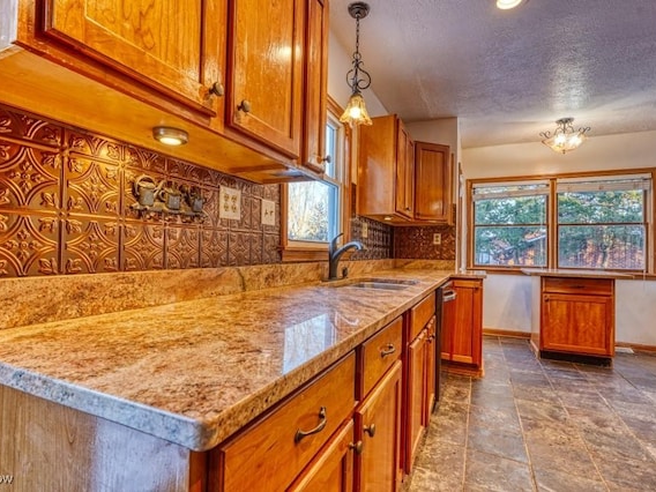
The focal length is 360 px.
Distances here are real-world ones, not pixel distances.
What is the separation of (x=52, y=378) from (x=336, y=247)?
1.76 metres

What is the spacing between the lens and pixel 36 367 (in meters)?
0.51

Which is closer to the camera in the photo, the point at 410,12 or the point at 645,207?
the point at 410,12

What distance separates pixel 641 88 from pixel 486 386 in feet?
8.90

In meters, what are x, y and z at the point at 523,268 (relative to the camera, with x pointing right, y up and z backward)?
(2.41, -0.28, -4.55)

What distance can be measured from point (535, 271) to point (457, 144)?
151 centimetres

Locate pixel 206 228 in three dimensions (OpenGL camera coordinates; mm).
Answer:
(-421, 62, -1246)

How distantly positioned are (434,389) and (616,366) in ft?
7.67

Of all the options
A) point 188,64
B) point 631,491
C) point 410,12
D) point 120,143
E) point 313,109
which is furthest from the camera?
point 410,12

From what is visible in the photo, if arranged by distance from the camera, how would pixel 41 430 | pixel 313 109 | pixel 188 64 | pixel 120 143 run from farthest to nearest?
pixel 313 109, pixel 120 143, pixel 188 64, pixel 41 430

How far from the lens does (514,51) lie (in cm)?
246

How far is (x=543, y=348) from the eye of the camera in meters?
3.66

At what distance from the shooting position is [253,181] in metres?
1.49

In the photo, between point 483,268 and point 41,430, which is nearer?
point 41,430

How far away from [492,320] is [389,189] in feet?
9.57

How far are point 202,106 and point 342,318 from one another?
62 centimetres

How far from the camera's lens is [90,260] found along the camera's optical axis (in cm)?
88

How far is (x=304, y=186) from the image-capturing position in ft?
6.78

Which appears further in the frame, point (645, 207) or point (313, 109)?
point (645, 207)

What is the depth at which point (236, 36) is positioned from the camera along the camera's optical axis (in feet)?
2.90

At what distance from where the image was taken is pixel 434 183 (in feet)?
11.2

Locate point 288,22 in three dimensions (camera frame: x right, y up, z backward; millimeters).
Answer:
(-124, 689, -1120)

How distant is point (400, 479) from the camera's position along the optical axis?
4.74ft
